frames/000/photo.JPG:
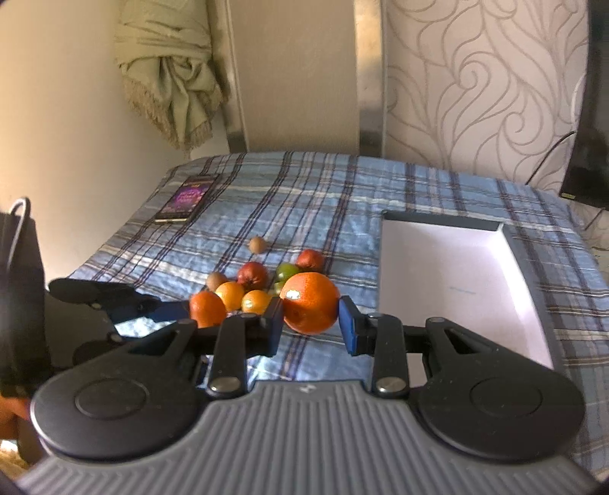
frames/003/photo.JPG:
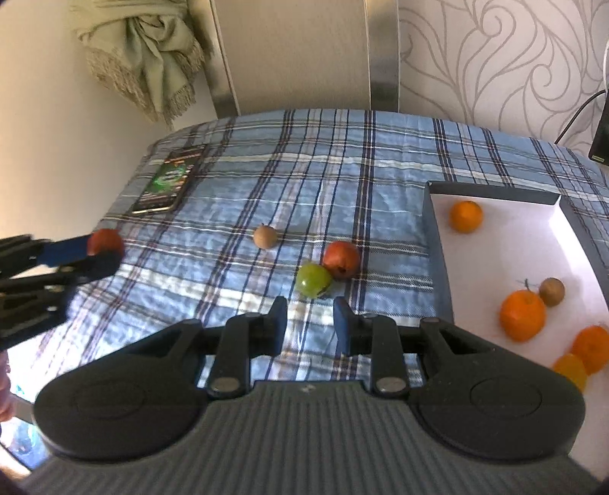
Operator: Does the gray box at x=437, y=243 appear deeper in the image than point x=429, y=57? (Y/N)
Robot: N
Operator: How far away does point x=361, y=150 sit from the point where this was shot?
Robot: 384 mm
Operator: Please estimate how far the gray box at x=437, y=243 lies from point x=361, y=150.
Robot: 219 mm
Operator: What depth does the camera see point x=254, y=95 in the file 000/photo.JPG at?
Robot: 616 mm
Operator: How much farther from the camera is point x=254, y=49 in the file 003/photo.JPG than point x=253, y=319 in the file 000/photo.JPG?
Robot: 374 mm
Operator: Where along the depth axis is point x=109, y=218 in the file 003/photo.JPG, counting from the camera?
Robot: 356 mm
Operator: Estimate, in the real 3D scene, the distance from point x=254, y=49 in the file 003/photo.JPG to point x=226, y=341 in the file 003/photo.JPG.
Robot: 566 mm
